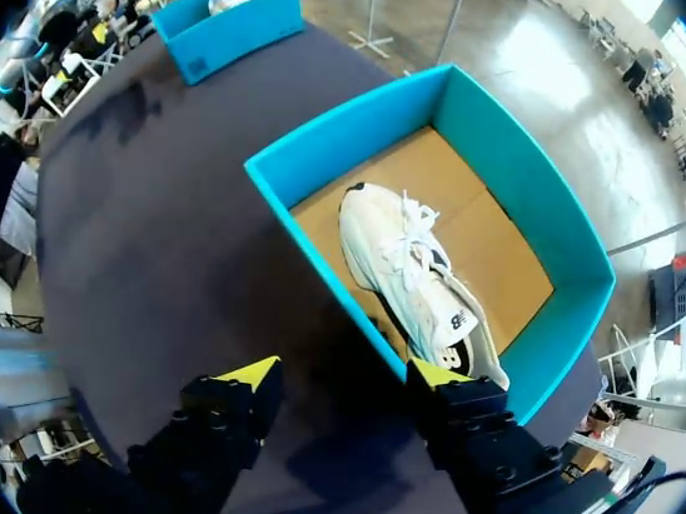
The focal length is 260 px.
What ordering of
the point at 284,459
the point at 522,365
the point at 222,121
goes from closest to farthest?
the point at 522,365 < the point at 284,459 < the point at 222,121

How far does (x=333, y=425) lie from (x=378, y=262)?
231 millimetres

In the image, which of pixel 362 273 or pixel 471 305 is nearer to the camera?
pixel 471 305

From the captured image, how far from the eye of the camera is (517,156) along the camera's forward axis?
0.275 metres

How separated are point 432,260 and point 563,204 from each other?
208mm

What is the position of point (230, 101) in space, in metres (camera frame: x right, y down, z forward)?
(-0.213, -0.297, 0.407)

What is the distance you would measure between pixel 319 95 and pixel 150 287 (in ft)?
1.419

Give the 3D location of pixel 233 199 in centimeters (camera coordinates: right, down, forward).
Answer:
(-16.4, -8.7, 36.6)

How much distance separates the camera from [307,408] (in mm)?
309

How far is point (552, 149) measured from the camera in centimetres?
136.5

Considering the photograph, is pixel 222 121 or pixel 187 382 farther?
pixel 222 121

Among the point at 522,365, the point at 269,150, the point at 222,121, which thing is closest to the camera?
the point at 269,150

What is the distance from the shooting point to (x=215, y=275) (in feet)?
1.125

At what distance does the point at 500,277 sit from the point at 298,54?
1.892ft

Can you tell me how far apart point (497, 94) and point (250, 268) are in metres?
2.065

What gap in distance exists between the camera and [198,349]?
1.053 ft

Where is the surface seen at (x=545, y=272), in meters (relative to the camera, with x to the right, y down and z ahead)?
(0.335, 0.023, 0.343)

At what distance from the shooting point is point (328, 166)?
325 mm

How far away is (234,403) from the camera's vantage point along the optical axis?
0.224 feet

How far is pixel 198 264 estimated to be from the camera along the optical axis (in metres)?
0.345

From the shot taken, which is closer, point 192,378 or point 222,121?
point 192,378

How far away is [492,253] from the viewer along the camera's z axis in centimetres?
35.0

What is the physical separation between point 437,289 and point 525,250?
23.0cm
